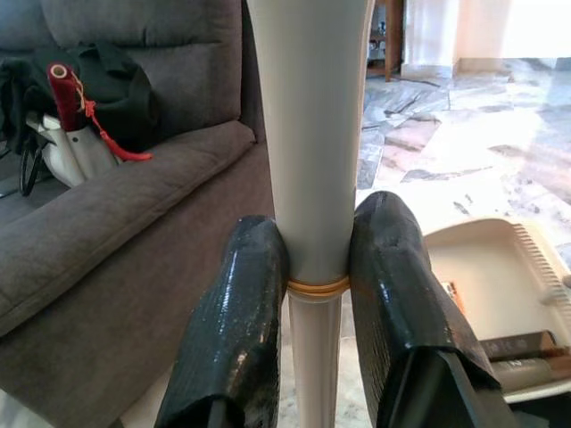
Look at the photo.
Could you tell me how far apart the spot at (552,318) and the broom handle at (313,144) really are, in inches? Use a full sentence. -> As the crow flies, the spot at (552,318) to the broom handle at (313,144) is 23.3 in.
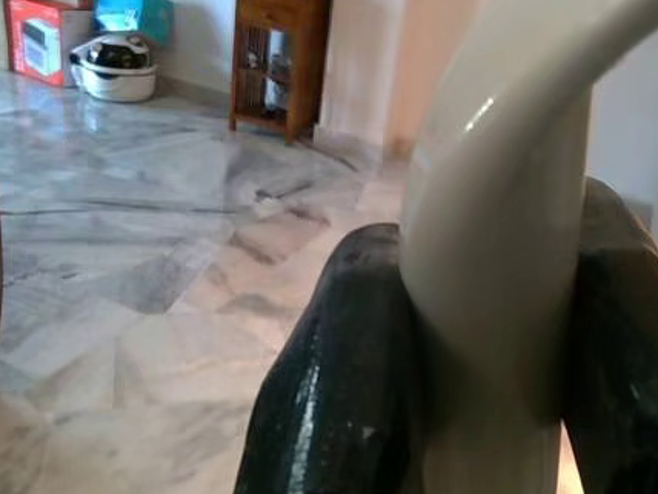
Could you tell me how far apart the dustpan handle at (506,200) and the spot at (521,345) really are, in inches? Use a full sentence. -> As the crow flies, the dustpan handle at (506,200) to the spot at (521,345) is 0.8 in.
